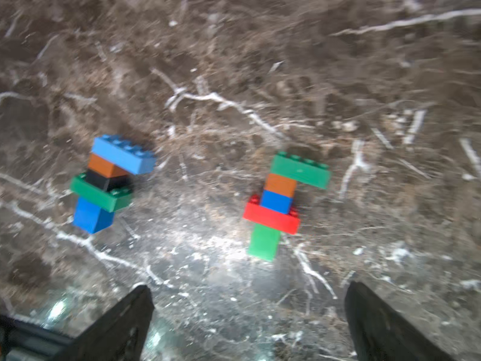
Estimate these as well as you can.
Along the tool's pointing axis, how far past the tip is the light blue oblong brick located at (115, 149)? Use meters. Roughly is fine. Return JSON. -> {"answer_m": 0.17}
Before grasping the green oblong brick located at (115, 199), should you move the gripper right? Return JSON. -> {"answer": false}
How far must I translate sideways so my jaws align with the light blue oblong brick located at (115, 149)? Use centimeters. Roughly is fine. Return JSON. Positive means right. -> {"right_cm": -17}
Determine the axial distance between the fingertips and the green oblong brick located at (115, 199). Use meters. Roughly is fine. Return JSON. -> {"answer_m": 0.16}
